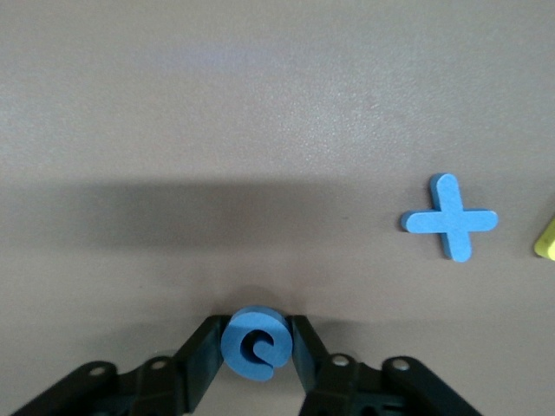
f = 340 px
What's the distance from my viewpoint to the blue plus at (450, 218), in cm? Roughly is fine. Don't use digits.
fourteen centimetres
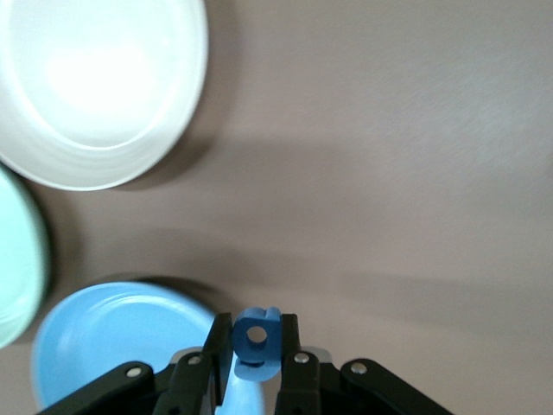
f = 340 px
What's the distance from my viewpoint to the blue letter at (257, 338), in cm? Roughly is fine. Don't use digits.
sixteen centimetres
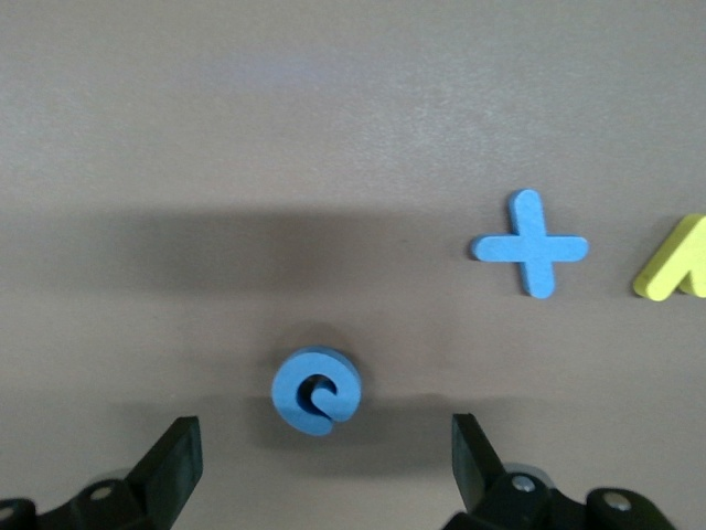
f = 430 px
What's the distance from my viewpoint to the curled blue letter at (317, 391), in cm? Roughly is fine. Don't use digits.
fifteen centimetres
